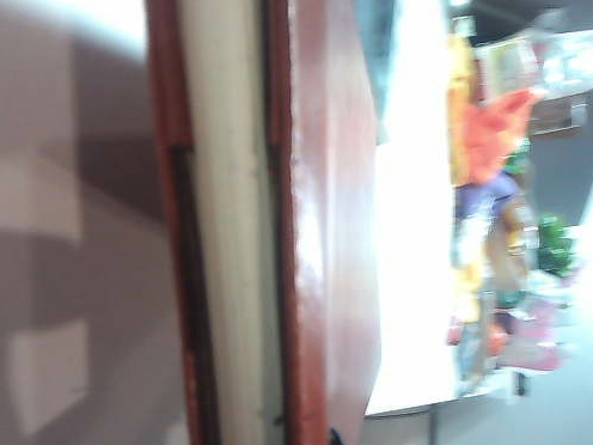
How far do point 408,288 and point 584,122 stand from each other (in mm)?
742

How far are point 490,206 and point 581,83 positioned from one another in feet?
0.97

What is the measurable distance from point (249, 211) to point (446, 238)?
0.88 meters

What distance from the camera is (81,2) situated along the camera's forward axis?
16.5 centimetres

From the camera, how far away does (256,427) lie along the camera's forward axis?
7.3 cm

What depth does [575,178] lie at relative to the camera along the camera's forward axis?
185.2 cm

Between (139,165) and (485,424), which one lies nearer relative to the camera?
(139,165)

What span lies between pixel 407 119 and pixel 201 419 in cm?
56.4

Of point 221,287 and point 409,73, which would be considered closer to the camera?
point 221,287

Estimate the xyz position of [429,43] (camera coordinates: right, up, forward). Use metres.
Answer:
(0.184, 0.246, 0.746)

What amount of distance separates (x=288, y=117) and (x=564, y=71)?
44.33 inches

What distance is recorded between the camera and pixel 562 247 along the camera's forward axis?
1.71 m

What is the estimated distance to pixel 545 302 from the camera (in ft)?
4.62

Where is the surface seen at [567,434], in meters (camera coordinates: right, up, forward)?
(1.642, -1.288, 3.205)

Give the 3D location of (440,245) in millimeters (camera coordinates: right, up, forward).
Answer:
(228, -37, 849)

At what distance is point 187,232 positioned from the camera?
0.07 metres

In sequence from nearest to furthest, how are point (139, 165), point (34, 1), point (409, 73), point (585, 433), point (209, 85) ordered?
point (209, 85) < point (34, 1) < point (139, 165) < point (409, 73) < point (585, 433)

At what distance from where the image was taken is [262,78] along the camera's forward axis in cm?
7.1

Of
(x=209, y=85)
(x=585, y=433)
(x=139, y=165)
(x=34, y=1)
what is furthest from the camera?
(x=585, y=433)

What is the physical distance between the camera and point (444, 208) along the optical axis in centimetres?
88.0

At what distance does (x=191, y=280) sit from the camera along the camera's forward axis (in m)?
0.07

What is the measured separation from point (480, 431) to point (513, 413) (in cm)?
23.7

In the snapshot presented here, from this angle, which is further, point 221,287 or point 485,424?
point 485,424
